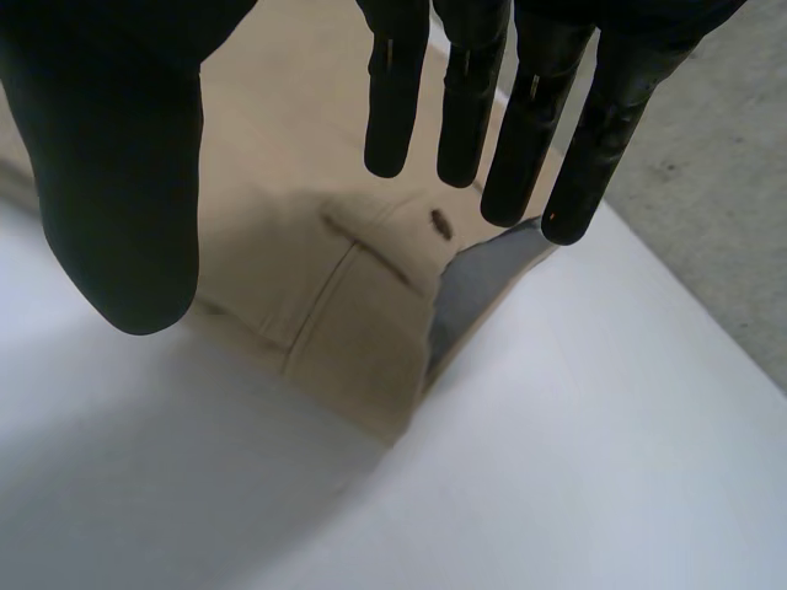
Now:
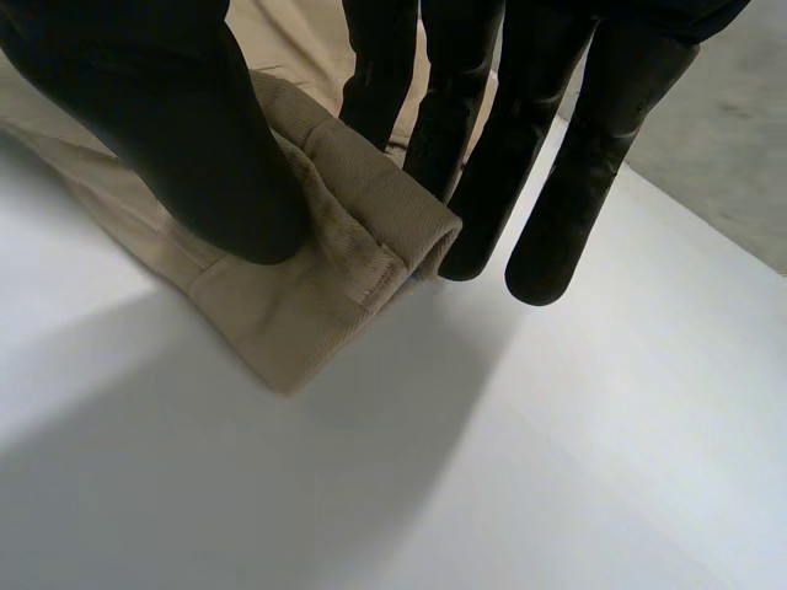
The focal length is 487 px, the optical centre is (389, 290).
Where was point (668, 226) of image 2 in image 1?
[739, 402]
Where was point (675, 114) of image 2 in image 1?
[775, 275]
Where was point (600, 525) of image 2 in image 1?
out of view
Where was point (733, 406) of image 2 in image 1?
out of view
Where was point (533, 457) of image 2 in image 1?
out of view
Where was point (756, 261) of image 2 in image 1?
out of view
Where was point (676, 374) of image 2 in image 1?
out of view
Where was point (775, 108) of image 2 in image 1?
out of view
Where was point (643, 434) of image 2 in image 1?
out of view
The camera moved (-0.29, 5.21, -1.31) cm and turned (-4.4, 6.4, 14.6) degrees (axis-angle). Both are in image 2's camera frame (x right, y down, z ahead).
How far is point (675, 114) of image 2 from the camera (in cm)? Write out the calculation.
Match in image 1: (775, 275)
Lens distortion: small
With the camera's turn undone = (775, 275) rotated by (4.4, -6.4, -14.6) degrees = (678, 156)
Parallax in y = 156 - 114 = 42 px
Pixels from centre = 156 - 290 = -134 px
Depth = (focal length × move down - pixels from centre × move ahead) / parallax = (487 × 5.21 - (-134) × (-1.31)) / 42 = (2537.27 - 175.54) / 42 = 2361.73 / 42 = 56.2 cm
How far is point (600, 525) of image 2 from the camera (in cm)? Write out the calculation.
Match in image 1: out of view, so can't triangulate
Depth ≈ 16.1 cm
